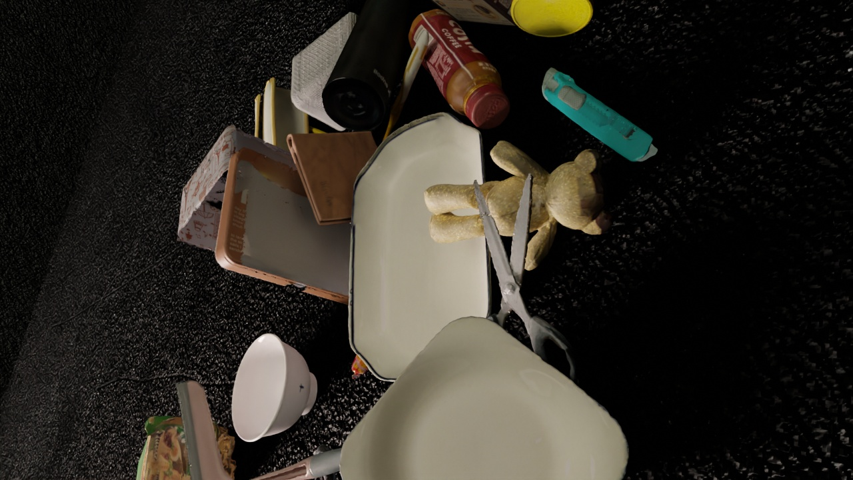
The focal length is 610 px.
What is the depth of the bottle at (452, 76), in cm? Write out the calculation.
Opposite edges: (419, 14), (499, 125)
True size ≈ 14.0 cm
Size in the image = √((499 - 419)² + (125 - 14)²) = 137 px
Depth = focal length · true size / size in the image = 610 · 14.0 / 137 = 62.3 cm
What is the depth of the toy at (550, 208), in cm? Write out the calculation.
Opposite edges: (424, 203), (603, 203)
True size ≈ 14.5 cm
Size in the image = 603 - 424 = 179 px
Depth = focal length · true size / size in the image = 610 · 14.5 / 179 = 49.4 cm
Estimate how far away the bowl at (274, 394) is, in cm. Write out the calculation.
Opposite edges: (271, 333), (271, 435)
True size ≈ 11.6 cm
Size in the image = 435 - 333 = 102 px
Depth = focal length · true size / size in the image = 610 · 11.6 / 102 = 69.4 cm
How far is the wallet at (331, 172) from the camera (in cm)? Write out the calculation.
Opposite edges: (330, 132), (330, 224)
True size ≈ 10.1 cm
Size in the image = 224 - 132 = 92 px
Depth = focal length · true size / size in the image = 610 · 10.1 / 92 = 67.0 cm
